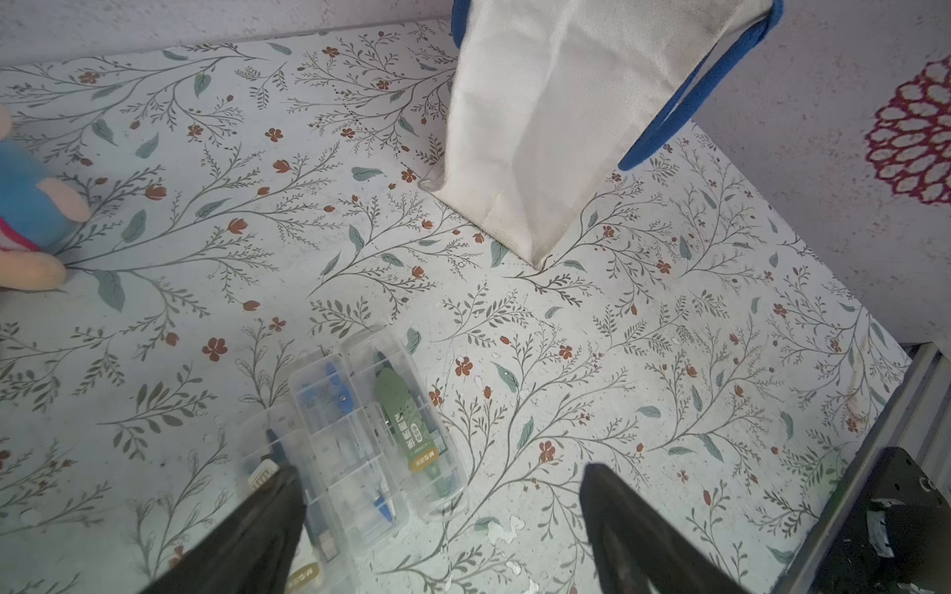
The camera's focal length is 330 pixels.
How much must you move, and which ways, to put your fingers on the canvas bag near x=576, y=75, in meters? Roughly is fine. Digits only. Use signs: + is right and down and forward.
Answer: 0.08, -0.11, 0.19
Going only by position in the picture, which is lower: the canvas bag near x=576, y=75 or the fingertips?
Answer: the fingertips
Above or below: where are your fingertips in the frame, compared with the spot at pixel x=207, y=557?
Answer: above
